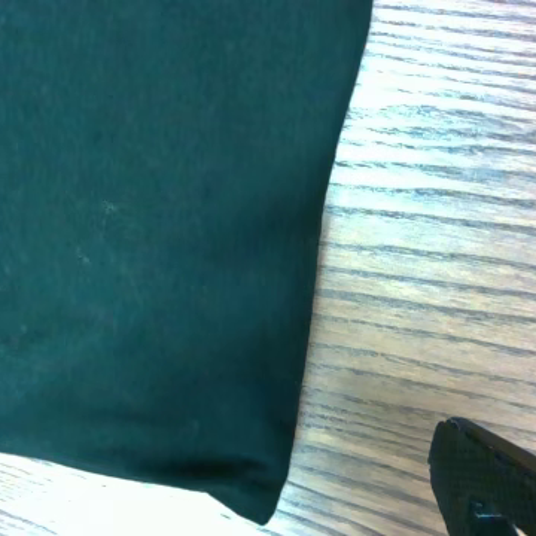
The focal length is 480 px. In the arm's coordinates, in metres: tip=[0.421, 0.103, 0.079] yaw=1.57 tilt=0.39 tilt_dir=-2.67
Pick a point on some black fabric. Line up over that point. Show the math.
Black fabric: pixel (40, 164)
Where the gripper would land: (245, 343)
Offset right in the picture ≈ -0.081 m
Offset up in the picture ≈ 0.066 m
Picture right, in the arm's axes = (cos(yaw), sin(yaw)) = (cos(1.57), sin(1.57)) = (0.001, 1.000)
Picture up, in the arm's axes = (-sin(yaw), cos(yaw)) = (-1.000, 0.001)
Move = offset right × picture right + offset up × picture up = -0.081 × (0.001, 1.000) + 0.066 × (-1.000, 0.001) = (-0.066, -0.081) m
New position = tip + move = (0.421, 0.103) + (-0.066, -0.081) = (0.355, 0.022) m
Length of the move = √((-0.066)² + (-0.081)²) = 0.104 m
Lined up before moving (within 0.02 m)? 0.104 ≥ 0.02, so no
